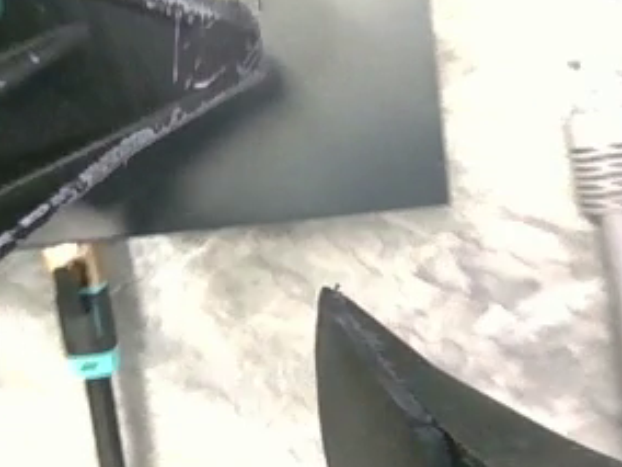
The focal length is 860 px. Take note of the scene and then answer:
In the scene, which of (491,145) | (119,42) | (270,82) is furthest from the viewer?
(491,145)

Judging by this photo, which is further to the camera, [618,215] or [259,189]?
[618,215]

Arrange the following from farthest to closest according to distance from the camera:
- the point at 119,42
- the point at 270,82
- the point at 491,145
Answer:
1. the point at 491,145
2. the point at 270,82
3. the point at 119,42

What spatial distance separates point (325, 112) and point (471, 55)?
4.2 cm

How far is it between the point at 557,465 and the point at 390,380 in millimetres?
27

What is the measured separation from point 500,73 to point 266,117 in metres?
0.056

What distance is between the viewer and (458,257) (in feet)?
0.686

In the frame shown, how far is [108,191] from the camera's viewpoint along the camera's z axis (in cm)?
18.6

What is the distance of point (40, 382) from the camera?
0.731 feet

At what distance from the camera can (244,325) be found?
21.6cm

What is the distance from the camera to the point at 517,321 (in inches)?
8.29

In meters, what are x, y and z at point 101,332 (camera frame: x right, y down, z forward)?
(-0.050, 0.024, 0.204)

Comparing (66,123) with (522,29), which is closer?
(66,123)

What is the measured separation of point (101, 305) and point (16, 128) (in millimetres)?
87

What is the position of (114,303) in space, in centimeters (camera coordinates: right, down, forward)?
(-5.0, 1.8, 21.7)

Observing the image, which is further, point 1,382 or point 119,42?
point 1,382

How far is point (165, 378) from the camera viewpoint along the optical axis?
220 mm

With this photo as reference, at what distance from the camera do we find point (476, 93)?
0.202m

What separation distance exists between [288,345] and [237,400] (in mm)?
20

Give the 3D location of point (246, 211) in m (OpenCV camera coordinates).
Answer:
(-0.014, -0.005, 0.186)

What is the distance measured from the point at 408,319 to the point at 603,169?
5.5cm

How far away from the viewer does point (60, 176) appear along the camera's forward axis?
5.12 inches

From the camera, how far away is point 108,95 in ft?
0.426
